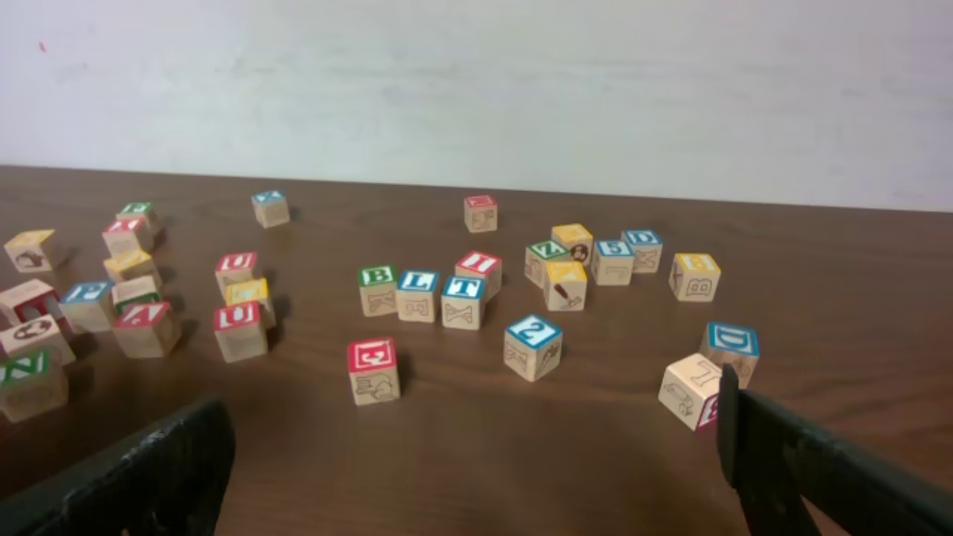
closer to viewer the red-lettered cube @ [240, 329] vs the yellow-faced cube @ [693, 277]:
the red-lettered cube
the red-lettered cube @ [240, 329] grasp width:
3.1 cm
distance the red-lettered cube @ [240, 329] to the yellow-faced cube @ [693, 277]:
35.6 cm
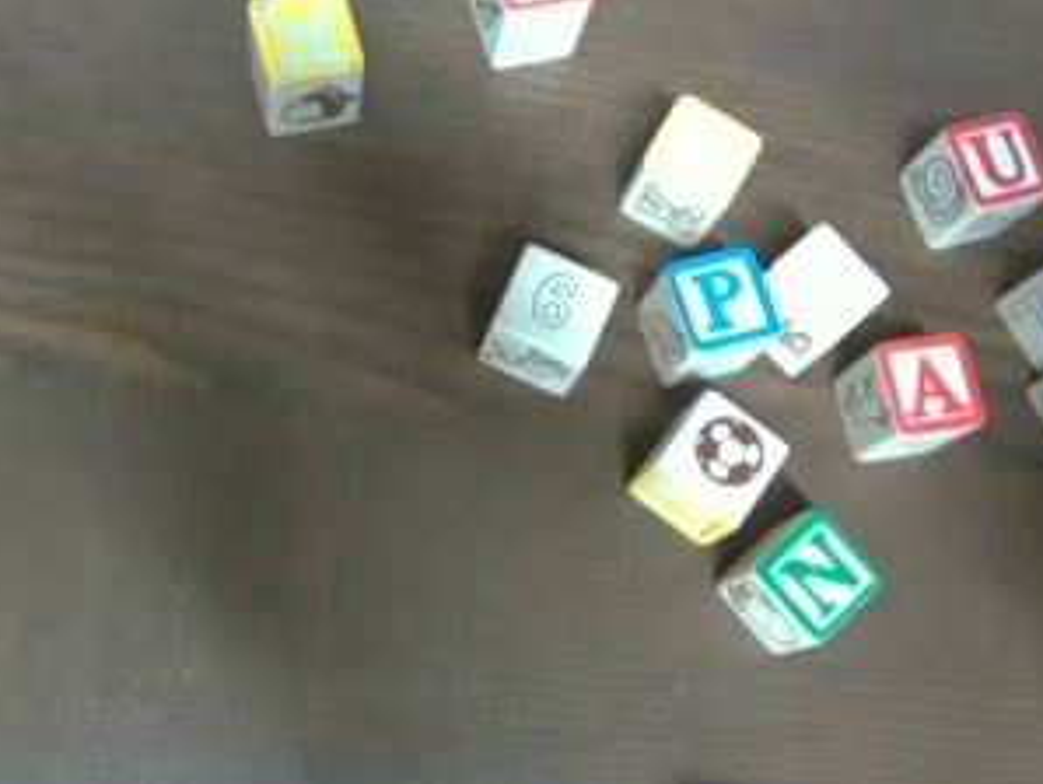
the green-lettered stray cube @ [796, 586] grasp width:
3.8 cm
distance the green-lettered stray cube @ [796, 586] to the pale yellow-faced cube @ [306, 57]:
21.2 cm
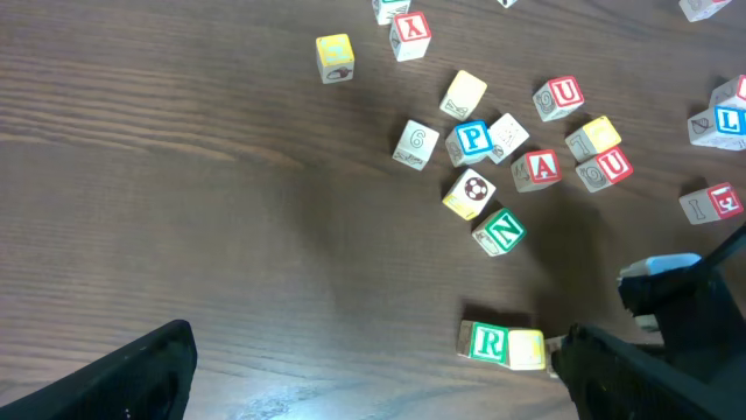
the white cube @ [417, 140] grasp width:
3.0 cm
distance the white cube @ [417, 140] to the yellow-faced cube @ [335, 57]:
10.6 cm
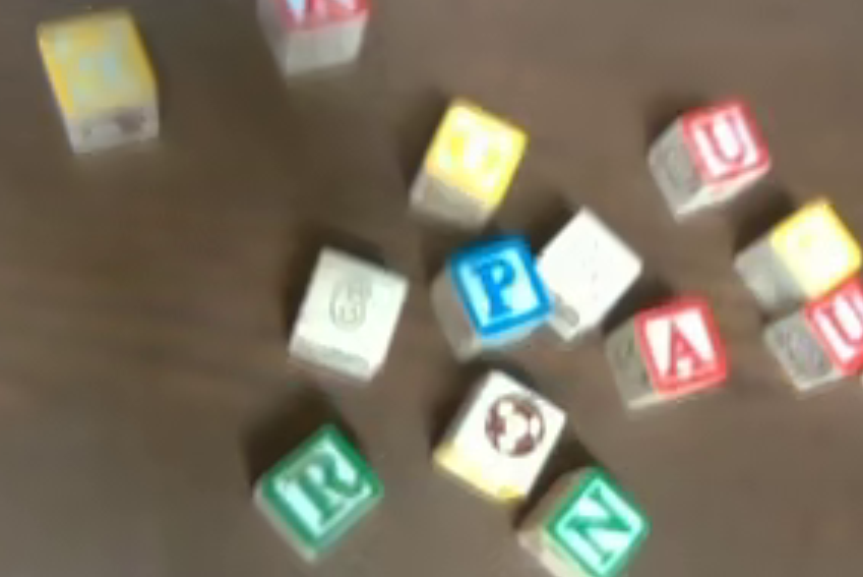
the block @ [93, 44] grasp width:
2.9 cm
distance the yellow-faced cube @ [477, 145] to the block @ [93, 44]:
12.9 cm
